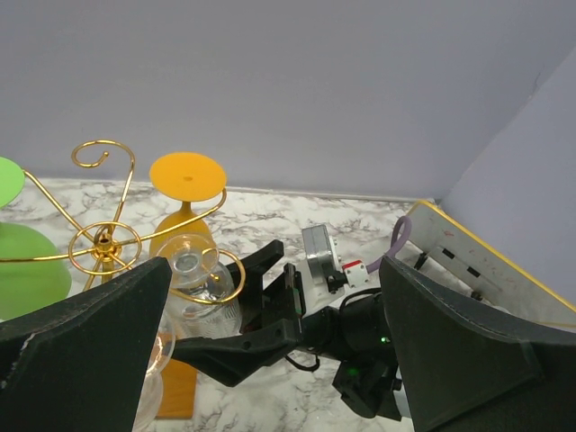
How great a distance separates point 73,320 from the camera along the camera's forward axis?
0.271 ft

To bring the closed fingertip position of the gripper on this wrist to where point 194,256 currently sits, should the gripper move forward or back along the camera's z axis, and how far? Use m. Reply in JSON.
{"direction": "forward", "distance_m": 0.149}

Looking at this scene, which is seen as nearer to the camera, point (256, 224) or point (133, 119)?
point (133, 119)

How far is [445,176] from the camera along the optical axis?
103.0 cm

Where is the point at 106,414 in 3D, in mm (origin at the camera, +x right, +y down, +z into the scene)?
(-52, 54, 98)

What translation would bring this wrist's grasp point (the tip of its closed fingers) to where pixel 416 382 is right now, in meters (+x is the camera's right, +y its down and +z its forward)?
(0.045, 0.031, -0.041)

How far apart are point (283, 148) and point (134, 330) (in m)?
0.73

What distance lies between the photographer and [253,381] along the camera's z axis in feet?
1.90

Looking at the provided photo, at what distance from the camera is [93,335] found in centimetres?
9.1

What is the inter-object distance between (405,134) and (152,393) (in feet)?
2.52

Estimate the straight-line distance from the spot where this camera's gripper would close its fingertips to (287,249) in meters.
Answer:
0.64

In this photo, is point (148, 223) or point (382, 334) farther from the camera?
point (148, 223)

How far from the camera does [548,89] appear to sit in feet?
2.66

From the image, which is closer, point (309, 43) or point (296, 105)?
point (309, 43)

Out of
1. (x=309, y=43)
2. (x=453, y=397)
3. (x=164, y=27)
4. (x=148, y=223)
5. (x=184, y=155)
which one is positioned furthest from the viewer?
(x=148, y=223)

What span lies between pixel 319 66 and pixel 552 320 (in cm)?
65.6

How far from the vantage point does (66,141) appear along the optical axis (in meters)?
0.68

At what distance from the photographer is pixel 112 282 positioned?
4.37 inches

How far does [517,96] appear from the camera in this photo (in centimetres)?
84.1

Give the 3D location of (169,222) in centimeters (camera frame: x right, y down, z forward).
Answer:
(-13.5, 0.3, 39.1)

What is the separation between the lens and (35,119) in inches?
24.84

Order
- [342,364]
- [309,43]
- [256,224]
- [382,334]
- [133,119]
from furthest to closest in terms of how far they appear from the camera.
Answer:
[256,224], [133,119], [309,43], [342,364], [382,334]

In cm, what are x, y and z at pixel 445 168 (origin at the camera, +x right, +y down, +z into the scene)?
(44.1, -14.7, 100.0)

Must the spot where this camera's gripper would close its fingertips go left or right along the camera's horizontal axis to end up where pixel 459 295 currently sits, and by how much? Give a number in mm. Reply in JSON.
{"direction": "right", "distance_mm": 55}

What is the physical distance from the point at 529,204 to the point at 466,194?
0.19 m

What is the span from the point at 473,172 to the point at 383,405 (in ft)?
2.71

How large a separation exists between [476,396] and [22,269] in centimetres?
38.9
